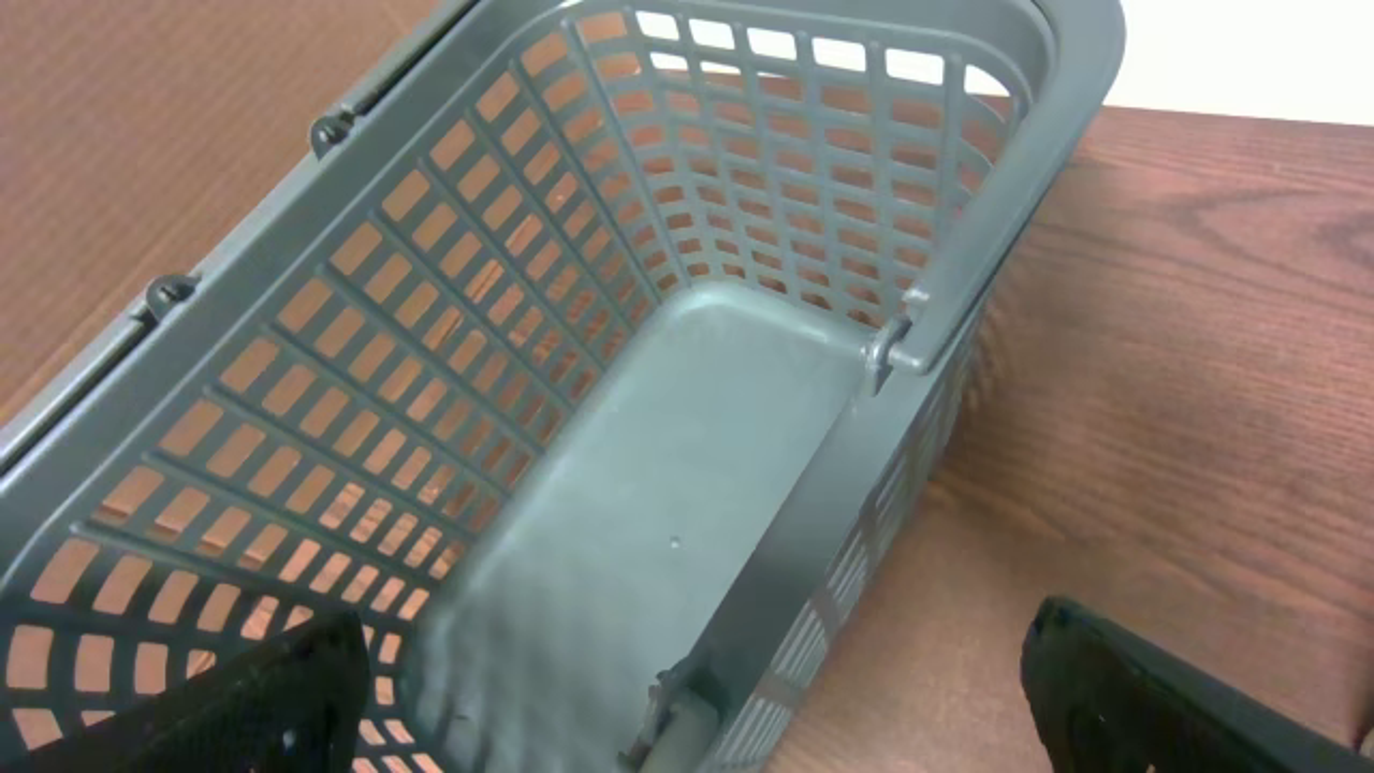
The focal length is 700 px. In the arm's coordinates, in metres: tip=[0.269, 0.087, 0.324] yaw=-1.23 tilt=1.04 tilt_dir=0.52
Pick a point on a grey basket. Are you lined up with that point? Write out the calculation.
Grey basket: at (527, 406)
Going straight down, the gripper lands at: (769, 698)
Gap right in the image ≈ -0.194 m
Gap up in the image ≈ 0.214 m
Image right, in the arm's axes = (cos(yaw), sin(yaw)) = (cos(-1.23), sin(-1.23)) = (0.334, -0.942)
Image up, in the arm's axes = (-sin(yaw), cos(yaw)) = (0.942, 0.334)
Move = gap right × image right + gap up × image up = -0.194 × (0.334, -0.942) + 0.214 × (0.942, 0.334) = (0.137, 0.254) m
New position = tip + move = (0.269, 0.087) + (0.137, 0.254) = (0.406, 0.341) m
Distance to move = √(0.137² + 0.254²) = 0.289 m
Lined up (within 0.02 m)? 0.289 ≥ 0.02, so no
